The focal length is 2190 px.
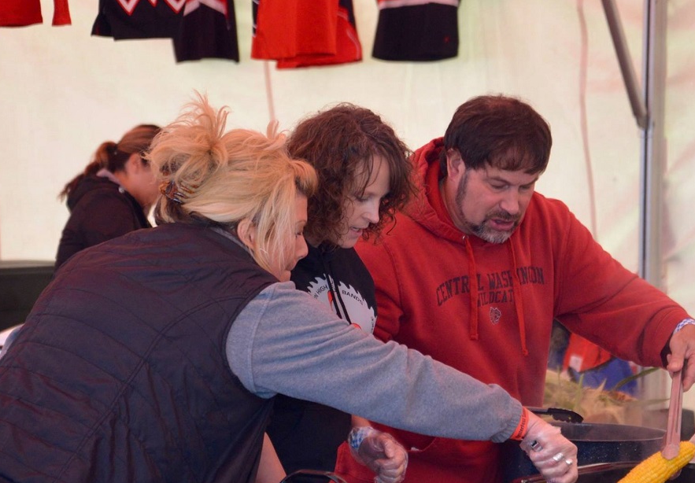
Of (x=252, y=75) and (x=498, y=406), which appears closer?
(x=498, y=406)

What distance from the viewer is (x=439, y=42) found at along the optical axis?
8.61m

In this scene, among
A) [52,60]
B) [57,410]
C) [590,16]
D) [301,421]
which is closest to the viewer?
[57,410]

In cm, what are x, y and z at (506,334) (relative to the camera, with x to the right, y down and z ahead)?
(36, 21, 498)

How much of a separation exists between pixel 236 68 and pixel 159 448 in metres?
6.51

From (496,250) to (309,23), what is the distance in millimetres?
3244

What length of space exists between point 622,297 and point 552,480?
1.89m

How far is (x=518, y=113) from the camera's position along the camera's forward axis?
4.76m

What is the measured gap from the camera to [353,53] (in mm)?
8946

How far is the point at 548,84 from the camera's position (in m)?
8.49

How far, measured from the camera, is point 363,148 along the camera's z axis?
4076mm

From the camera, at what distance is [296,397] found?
127 inches

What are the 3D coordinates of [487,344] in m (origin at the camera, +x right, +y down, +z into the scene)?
(0.32, 0.23, 4.92)

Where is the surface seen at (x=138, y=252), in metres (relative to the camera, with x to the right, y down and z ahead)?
(-0.32, 0.02, 3.31)

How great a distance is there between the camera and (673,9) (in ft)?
26.0

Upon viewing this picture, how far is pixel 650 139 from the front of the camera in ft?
26.3

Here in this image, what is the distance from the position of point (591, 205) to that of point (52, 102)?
276 cm

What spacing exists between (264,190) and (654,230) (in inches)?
195

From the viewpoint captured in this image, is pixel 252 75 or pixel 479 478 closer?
pixel 479 478

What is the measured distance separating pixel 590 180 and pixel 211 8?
1.78 meters

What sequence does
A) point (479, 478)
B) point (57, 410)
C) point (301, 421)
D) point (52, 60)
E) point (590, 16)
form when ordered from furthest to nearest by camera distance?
point (52, 60), point (590, 16), point (479, 478), point (301, 421), point (57, 410)

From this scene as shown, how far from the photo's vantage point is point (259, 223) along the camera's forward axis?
3.36 metres

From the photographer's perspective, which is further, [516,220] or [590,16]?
[590,16]
